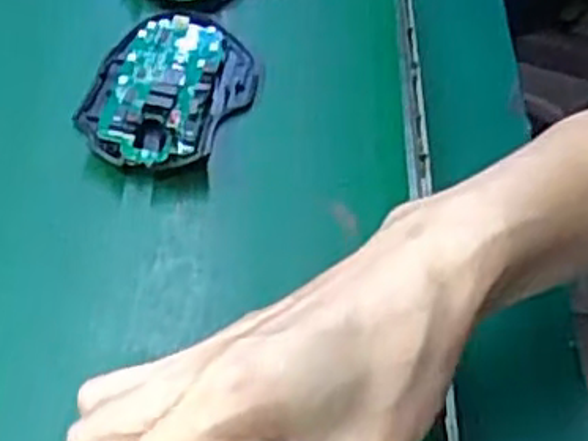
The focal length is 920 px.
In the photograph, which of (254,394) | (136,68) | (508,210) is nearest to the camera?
(254,394)

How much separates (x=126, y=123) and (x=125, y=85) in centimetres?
3.2

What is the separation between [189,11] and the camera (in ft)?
1.531

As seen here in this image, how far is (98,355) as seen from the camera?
0.346 metres

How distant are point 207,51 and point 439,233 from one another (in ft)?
0.667

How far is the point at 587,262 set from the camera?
1.056 feet

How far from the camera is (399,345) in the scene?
0.274 meters

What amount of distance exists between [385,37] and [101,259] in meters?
0.386

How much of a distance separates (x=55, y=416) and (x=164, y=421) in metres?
0.079

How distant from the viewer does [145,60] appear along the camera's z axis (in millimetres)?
442

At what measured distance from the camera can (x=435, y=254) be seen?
28.8 cm

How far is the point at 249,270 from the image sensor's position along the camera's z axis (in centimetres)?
38.7

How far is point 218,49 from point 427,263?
0.211 m

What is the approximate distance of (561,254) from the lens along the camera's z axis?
1.016 ft

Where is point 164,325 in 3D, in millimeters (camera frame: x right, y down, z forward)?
(-51, 41, 360)

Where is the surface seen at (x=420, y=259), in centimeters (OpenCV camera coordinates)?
(3.8, 1.2, 28.8)

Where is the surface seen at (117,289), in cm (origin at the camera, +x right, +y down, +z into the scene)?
(-7.2, 2.8, 36.5)

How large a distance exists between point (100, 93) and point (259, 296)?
132 mm

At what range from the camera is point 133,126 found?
1.327 feet

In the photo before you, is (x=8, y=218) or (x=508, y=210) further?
(x=8, y=218)

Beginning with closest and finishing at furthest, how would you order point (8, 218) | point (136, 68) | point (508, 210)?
point (508, 210) < point (8, 218) < point (136, 68)

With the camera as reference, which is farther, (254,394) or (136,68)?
(136,68)
